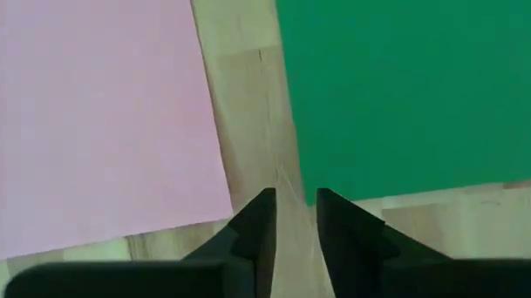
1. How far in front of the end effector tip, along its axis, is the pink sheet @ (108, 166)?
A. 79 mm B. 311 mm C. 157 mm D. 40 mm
A
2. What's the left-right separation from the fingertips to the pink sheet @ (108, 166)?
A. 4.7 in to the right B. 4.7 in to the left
B
